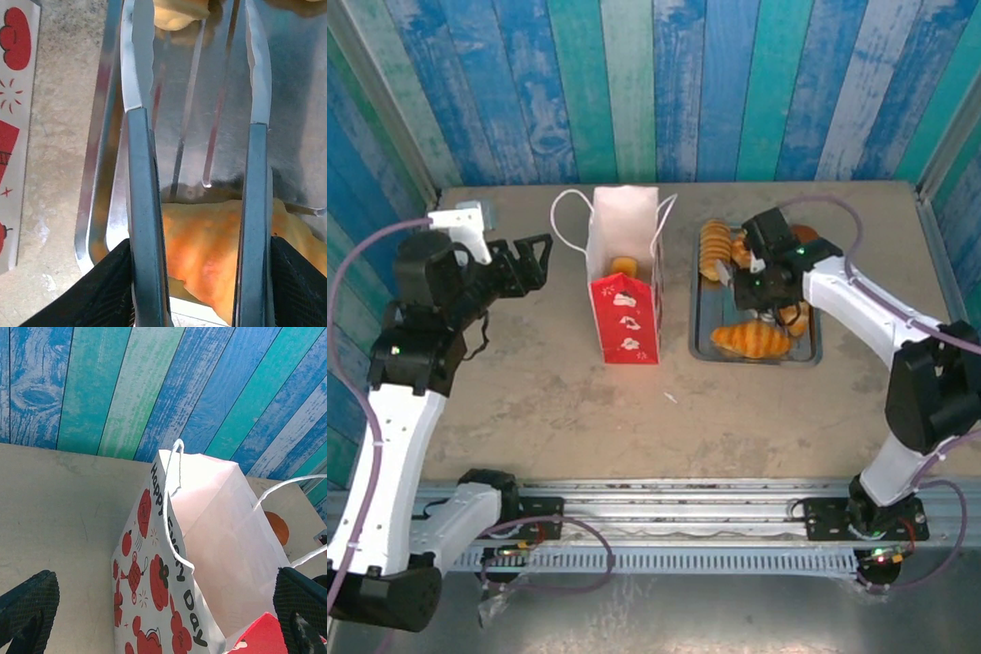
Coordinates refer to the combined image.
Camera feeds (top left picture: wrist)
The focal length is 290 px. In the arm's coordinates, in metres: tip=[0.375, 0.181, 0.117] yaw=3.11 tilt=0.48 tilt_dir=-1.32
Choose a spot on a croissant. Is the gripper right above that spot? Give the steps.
Croissant: pixel (209, 256)
Going straight down, the gripper lands at: (224, 202)
Error right in the image ≈ -0.005 m
Error up in the image ≈ -0.024 m
Image right, in the arm's axes = (cos(yaw), sin(yaw)) = (cos(3.11), sin(3.11)) = (-1.000, 0.032)
Image up, in the arm's axes = (-sin(yaw), cos(yaw)) = (-0.032, -1.000)
Move = error right * image right + error up * image up = -0.005 * (-1.000, 0.032) + (-0.024) * (-0.032, -1.000) = (0.006, 0.024) m
New position = tip + move = (0.375, 0.181) + (0.006, 0.024) = (0.381, 0.205) m
Distance to move = sqrt(0.006^2 + 0.024^2) = 0.025 m
Lined up (within 0.02 m)? 0.025 >= 0.02, so no
